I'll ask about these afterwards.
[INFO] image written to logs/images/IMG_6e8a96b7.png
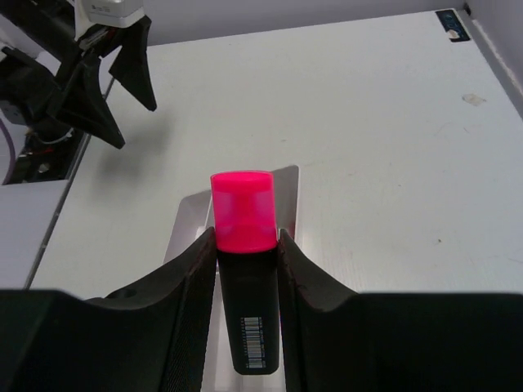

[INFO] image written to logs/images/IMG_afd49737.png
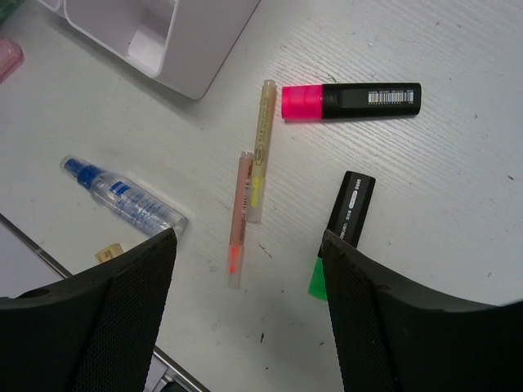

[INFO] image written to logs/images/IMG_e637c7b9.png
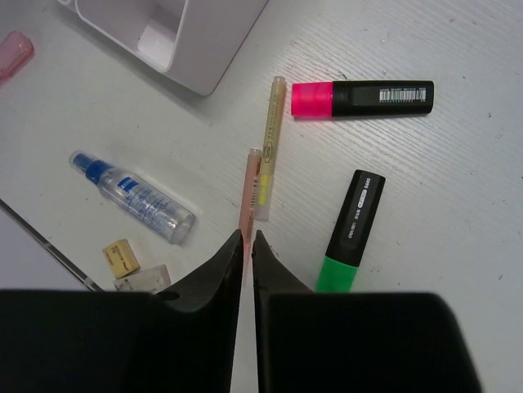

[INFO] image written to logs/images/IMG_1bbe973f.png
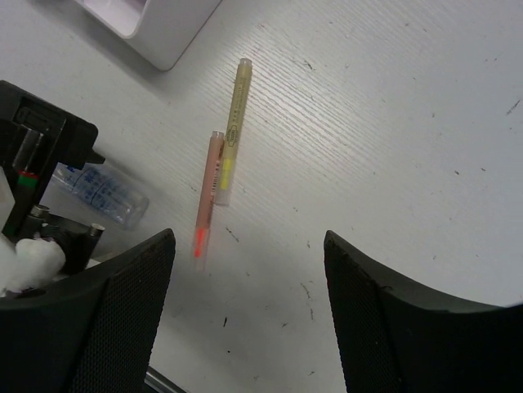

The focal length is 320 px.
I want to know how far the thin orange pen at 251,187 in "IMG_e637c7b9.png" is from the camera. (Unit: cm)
About 27 cm

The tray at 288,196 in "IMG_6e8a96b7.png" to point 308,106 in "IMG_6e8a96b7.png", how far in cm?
About 26 cm

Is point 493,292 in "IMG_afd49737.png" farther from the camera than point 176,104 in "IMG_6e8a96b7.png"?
No

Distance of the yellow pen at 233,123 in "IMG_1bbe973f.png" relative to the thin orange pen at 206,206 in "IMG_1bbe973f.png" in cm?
About 7 cm

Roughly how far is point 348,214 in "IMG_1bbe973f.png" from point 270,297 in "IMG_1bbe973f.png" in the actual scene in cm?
About 10 cm

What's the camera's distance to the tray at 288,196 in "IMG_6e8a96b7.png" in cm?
About 35 cm

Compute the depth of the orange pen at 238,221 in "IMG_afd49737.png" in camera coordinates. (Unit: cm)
About 28 cm

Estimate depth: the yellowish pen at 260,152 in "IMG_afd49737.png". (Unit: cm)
About 27 cm

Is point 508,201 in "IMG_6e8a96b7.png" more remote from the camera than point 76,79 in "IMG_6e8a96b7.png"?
Yes

